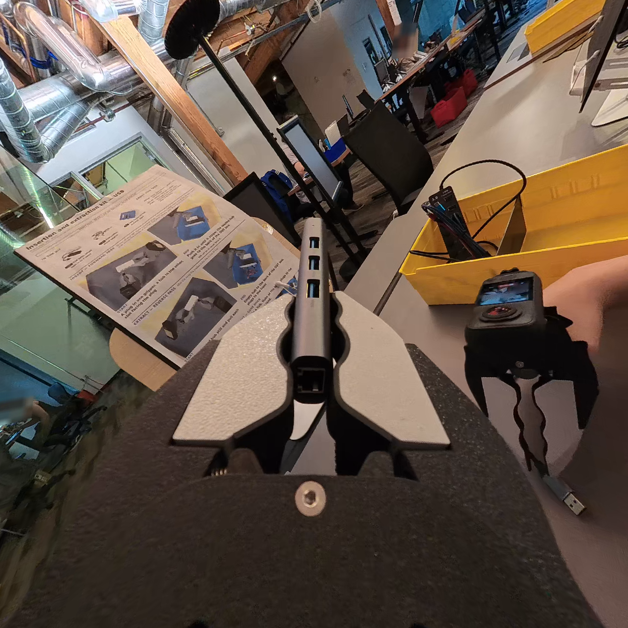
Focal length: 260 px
depth gap pixel (76, 69) vs pixel (264, 617):
218.6 cm
pixel (620, 267) depth from viewpoint:
25.6 cm
dist pixel (606, 147) to pixel (7, 148):
406.2 cm
d(pixel (76, 69), pixel (620, 267)):
364.1 cm
pixel (606, 147) depth (from camera):
58.1 cm
